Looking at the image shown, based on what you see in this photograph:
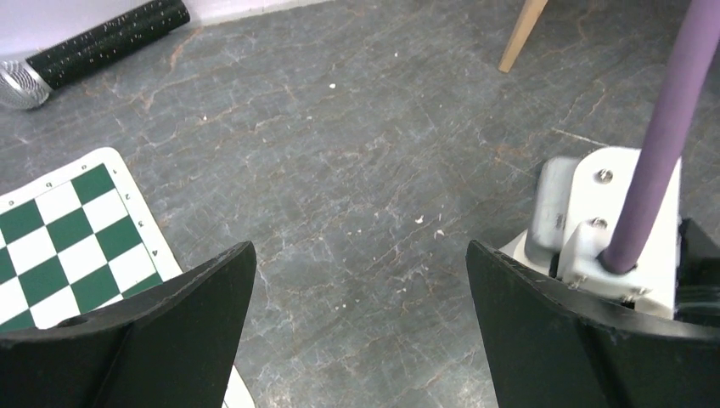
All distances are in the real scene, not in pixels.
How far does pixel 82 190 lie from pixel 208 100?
6.57 inches

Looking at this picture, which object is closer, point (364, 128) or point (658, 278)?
point (658, 278)

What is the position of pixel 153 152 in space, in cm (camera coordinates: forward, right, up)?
(41.3, -24.0, 6.0)

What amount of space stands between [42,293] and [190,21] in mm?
371

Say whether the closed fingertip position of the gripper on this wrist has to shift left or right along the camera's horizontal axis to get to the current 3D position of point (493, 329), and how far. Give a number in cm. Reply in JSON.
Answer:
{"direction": "right", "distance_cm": 4.4}

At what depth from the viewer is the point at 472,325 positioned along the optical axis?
352mm

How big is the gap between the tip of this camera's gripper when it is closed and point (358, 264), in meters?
0.23

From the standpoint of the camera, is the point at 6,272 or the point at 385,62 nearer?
the point at 6,272

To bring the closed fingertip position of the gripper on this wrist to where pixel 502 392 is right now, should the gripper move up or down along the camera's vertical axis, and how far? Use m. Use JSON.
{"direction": "down", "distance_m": 0.040}

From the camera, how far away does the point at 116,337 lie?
6.5 centimetres

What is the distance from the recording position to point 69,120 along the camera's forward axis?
16.74 inches

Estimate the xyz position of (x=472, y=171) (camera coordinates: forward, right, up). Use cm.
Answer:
(41.9, 12.1, 3.9)

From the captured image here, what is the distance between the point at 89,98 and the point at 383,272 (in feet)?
1.34

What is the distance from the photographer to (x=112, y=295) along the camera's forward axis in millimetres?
348

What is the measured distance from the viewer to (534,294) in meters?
0.09

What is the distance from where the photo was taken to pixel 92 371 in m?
0.06

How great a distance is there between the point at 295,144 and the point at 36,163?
0.932 ft

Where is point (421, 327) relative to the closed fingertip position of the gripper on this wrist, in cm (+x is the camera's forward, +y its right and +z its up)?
(20.0, 5.5, -9.8)

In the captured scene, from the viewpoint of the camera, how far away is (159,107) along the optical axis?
43.7cm

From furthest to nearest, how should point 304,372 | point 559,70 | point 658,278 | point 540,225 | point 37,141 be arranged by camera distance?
point 559,70 → point 37,141 → point 304,372 → point 540,225 → point 658,278

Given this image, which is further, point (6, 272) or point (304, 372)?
point (6, 272)

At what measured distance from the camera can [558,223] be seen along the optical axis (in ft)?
0.43

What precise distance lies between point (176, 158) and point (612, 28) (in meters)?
0.61

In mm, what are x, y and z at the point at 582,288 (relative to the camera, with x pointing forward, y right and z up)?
(120, 71, -27)

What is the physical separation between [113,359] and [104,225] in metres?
0.38

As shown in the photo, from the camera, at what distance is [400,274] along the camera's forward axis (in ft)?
1.21

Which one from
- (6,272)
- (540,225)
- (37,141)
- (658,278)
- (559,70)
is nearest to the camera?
(658,278)
